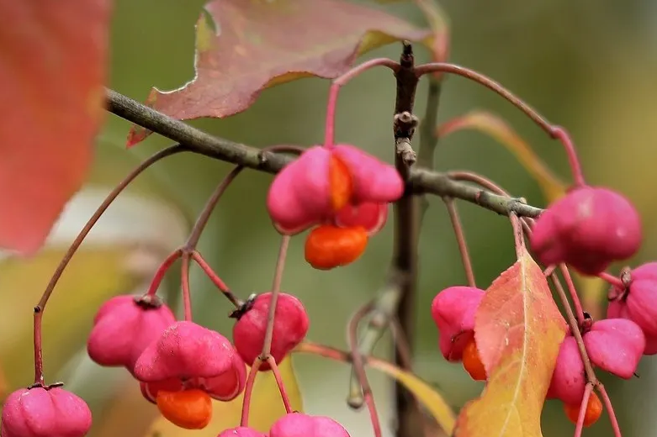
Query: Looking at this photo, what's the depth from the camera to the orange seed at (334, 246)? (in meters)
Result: About 0.161 m.
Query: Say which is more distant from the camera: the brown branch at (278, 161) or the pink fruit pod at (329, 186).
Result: The brown branch is further away.
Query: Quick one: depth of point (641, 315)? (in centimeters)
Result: 16.5 cm, roughly.
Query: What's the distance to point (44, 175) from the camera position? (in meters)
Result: The depth is 0.147 m.
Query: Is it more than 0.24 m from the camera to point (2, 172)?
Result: No
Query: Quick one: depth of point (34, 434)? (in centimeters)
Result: 16.6 cm, roughly.
